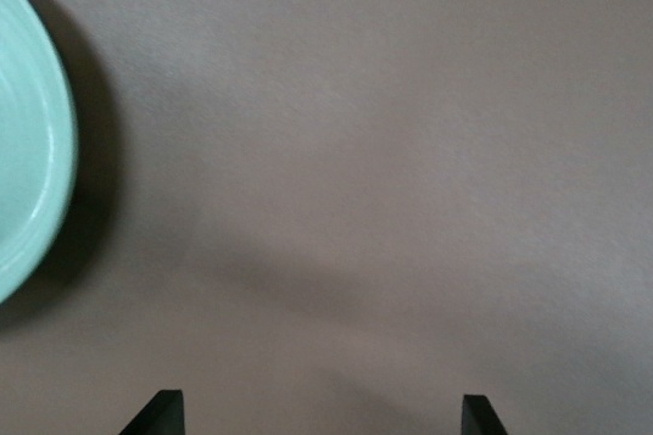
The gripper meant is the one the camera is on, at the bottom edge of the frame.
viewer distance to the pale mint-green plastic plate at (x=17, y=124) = 9.0 in
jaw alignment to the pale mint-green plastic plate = Left 6.1 in / up 4.4 in
